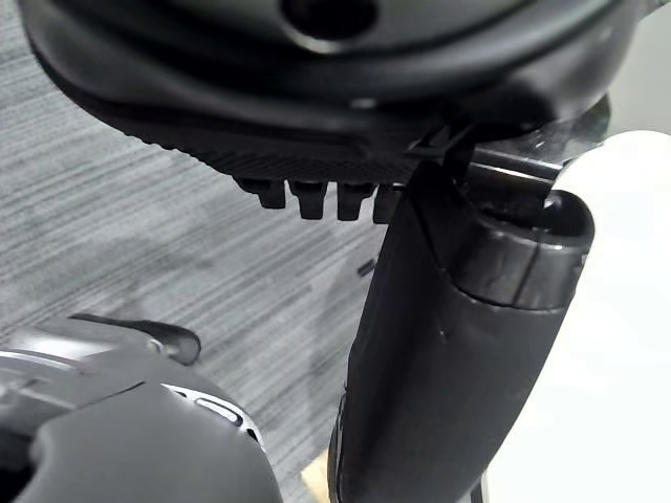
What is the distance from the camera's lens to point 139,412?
0.157 metres

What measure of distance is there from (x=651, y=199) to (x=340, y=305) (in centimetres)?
55.4

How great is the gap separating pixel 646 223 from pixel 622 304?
13.4cm

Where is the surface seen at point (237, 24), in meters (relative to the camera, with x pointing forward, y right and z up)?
(0.039, -0.014, 0.031)

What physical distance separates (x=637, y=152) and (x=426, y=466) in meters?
0.605

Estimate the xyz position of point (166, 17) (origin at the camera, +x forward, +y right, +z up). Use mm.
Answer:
(39, -23, 32)

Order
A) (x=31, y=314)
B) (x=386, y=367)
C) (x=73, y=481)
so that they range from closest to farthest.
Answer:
(x=386, y=367) < (x=73, y=481) < (x=31, y=314)

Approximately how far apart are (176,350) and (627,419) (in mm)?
679

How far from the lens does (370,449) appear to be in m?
0.070

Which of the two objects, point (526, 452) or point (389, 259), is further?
point (526, 452)

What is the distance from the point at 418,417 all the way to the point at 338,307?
623 millimetres

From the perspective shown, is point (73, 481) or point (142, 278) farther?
point (142, 278)

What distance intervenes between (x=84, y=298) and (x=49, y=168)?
22.5 cm

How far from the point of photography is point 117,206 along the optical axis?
546 millimetres

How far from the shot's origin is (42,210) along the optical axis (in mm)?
510

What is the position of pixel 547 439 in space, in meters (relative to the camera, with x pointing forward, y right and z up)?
(0.359, 0.233, -0.197)

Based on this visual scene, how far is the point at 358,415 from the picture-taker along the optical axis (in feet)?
0.241

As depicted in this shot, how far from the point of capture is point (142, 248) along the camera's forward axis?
21.88 inches

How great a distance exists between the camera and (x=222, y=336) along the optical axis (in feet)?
1.957

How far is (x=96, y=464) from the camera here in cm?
11.3

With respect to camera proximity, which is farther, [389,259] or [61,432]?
[61,432]

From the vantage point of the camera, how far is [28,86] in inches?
20.11

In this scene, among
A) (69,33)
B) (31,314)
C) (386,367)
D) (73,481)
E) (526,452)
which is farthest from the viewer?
(31,314)
